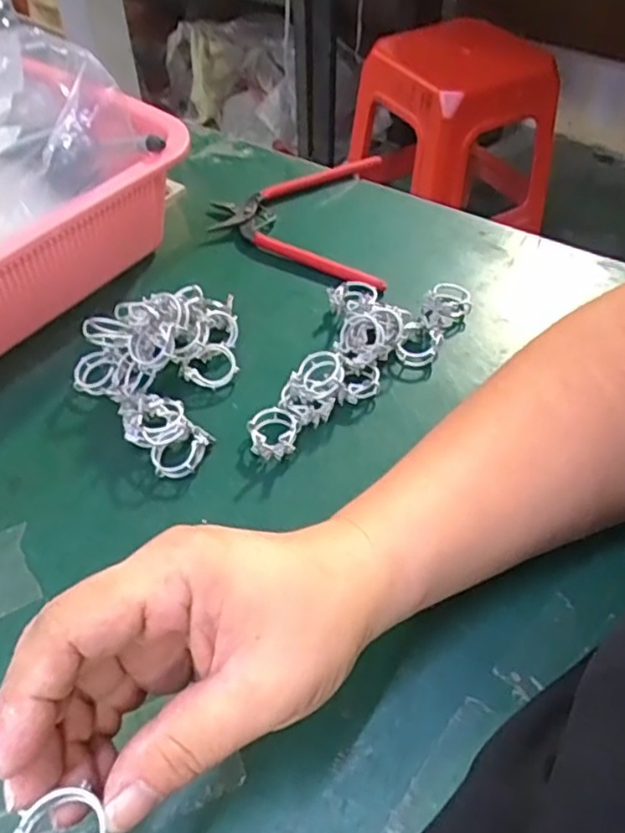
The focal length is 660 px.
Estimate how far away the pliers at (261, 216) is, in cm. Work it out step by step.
Edges: (211, 202), (386, 287)
Physical size across the line of sight ≈ 13.8 cm
Size in the image = √((386 − 211)² + (287 − 202)²) = 195 px
Depth = focal length × physical size / size in the image = 660 × 13.8 / 195 = 46.7 cm
